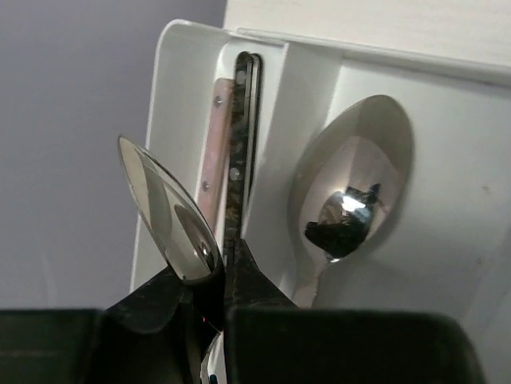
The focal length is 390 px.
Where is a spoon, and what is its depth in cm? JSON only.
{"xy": [352, 169], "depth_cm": 14.6}
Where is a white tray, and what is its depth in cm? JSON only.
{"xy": [466, 254], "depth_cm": 11.8}
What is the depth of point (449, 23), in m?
0.118
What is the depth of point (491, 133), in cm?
11.1
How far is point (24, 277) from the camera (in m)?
0.234
